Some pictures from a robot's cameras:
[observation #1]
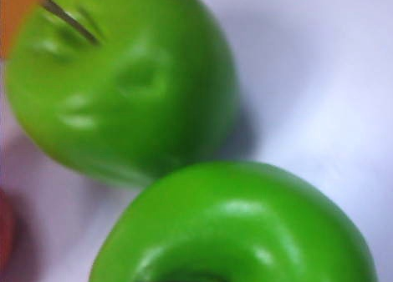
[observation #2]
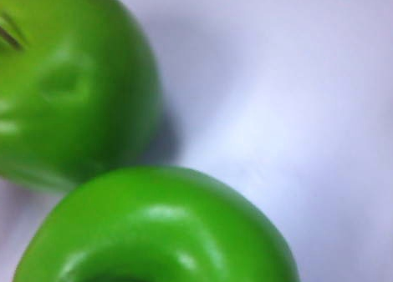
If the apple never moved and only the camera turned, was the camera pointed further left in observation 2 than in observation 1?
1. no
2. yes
1. no

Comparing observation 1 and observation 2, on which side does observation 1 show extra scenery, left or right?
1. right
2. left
2. left

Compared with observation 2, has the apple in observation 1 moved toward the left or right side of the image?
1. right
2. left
1. right

